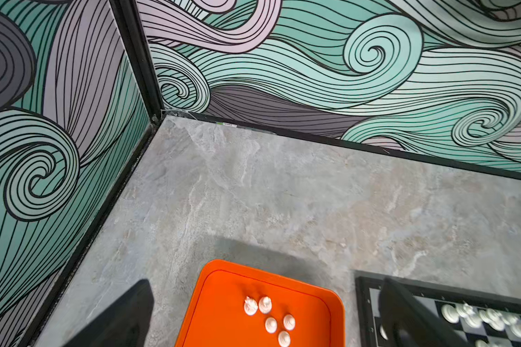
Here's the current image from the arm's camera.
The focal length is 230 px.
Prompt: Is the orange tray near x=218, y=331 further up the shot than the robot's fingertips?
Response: No.

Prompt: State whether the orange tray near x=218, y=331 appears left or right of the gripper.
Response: Confirmed: left.

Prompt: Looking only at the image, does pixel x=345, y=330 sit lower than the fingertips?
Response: Yes.

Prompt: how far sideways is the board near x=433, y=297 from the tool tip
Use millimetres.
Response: Just about 252 millimetres right.

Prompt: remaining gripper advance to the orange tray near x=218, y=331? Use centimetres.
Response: Still 11.6 centimetres.

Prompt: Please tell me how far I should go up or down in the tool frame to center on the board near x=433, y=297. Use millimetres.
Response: Move 244 millimetres down.

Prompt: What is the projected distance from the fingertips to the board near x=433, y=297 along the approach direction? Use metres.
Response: 0.157 metres.

